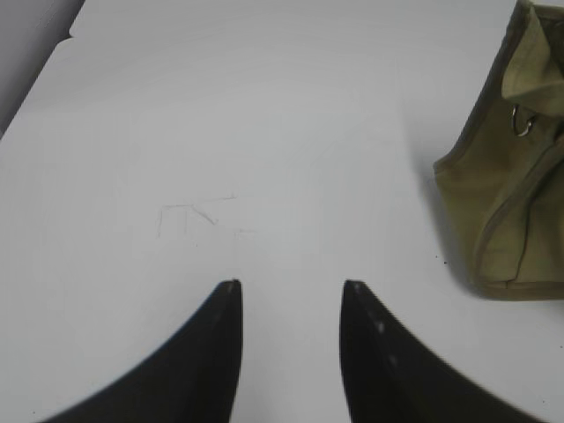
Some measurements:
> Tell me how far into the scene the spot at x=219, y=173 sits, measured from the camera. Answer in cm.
33.5 centimeters from the camera.
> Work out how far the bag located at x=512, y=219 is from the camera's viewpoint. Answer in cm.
23.7 centimeters, roughly.
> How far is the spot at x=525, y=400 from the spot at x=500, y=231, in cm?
~8.9 centimeters
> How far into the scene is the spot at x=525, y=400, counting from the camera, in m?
Depth: 0.227 meters.
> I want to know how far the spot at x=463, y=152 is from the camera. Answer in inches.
Maybe 11.5 inches.
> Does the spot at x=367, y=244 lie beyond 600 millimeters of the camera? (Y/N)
N.
